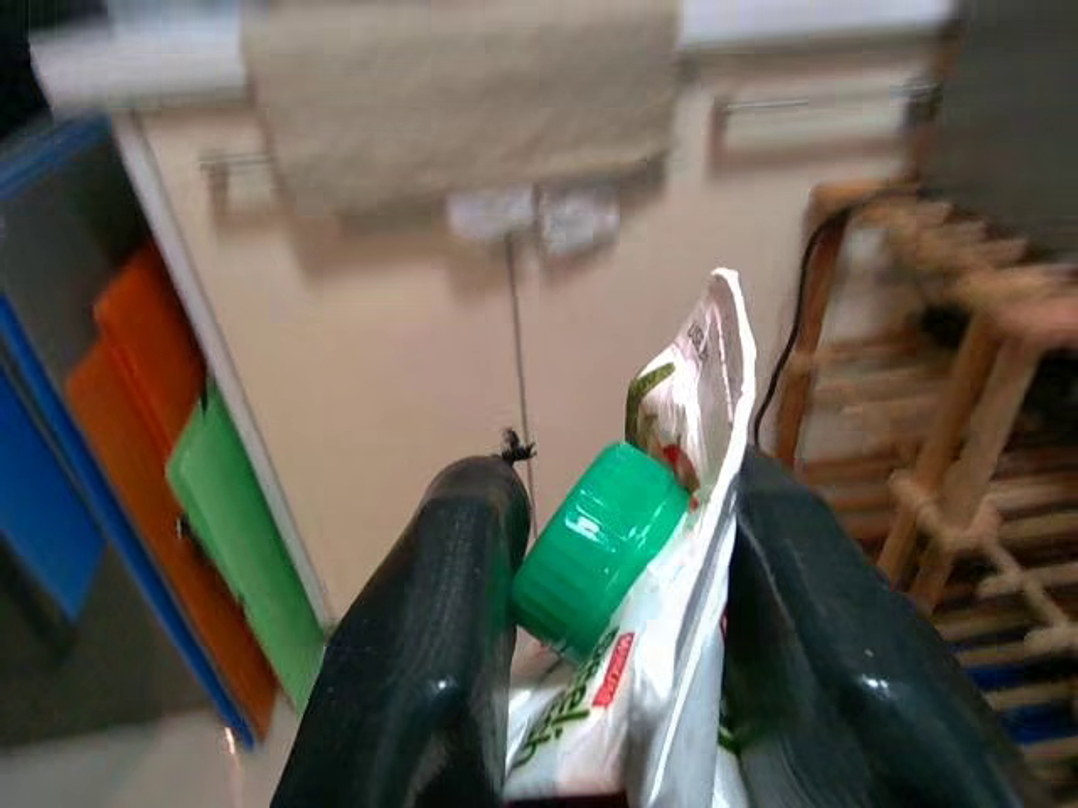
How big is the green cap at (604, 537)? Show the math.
Real span ≈ 2.5 cm
Endpoints: (536, 634), (658, 461)
Apparent span = √((658 − 536)² + (634 − 461)²) = 212 px
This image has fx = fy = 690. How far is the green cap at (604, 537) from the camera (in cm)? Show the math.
Distance from the camera = focal length × real span / apparent span = 690 × 2.5 / 212 = 8.1 cm
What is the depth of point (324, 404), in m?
0.704
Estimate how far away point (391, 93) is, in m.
0.516
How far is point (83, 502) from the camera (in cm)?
59.0
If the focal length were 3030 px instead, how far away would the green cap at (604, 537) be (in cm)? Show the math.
Distance from the camera = focal length × real span / apparent span = 3030 × 2.5 / 212 = 35.7 cm
